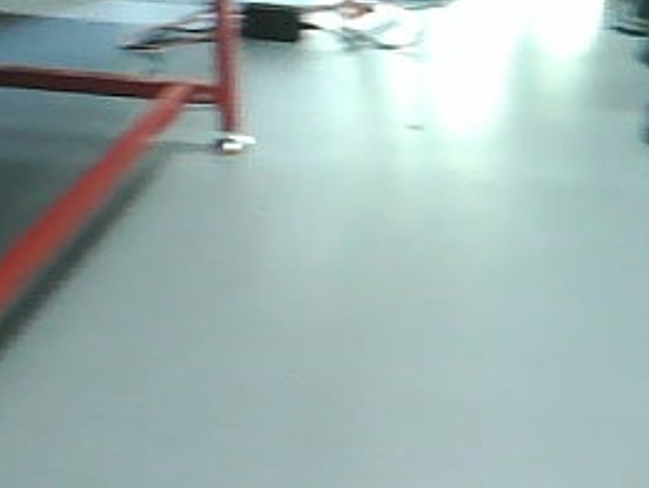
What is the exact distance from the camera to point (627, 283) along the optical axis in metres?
2.097

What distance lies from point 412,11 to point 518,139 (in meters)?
0.930

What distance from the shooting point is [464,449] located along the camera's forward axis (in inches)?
67.49

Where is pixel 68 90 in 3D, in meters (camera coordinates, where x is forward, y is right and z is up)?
(2.687, -0.544, 0.328)

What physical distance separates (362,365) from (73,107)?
1273 mm

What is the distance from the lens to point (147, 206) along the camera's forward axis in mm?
2438

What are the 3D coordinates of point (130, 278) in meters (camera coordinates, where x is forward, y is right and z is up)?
(2.193, -0.341, -0.061)

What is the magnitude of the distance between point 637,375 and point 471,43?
1556 mm

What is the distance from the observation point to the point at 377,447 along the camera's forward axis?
1.725m

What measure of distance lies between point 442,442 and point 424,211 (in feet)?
2.411

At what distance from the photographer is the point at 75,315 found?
208.4cm

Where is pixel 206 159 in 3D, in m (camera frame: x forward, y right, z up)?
(2.628, -0.247, 0.179)

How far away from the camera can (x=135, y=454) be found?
174.4cm

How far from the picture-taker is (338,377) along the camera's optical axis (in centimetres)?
188.4

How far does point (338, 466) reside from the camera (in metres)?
1.692

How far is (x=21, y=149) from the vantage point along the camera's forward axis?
2700 millimetres
